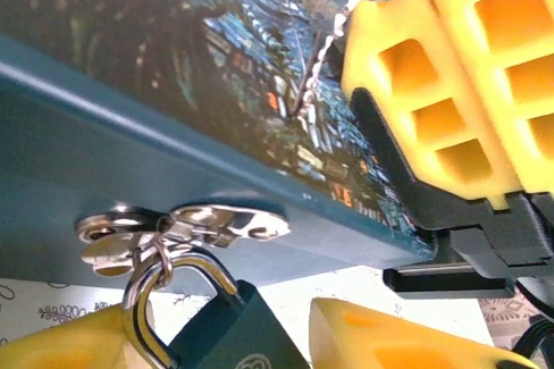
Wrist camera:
(1) Which way would a fan aimed from the metal hasp near 200,224 at the key near 326,36 push the air, left or right as seen by the camera? Return JSON.
Solution: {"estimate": "right"}
(2) From the camera's view, which of the two is not the leftmost: the key near 326,36 or the metal hasp near 200,224? Return JSON.
Solution: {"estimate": "the key"}
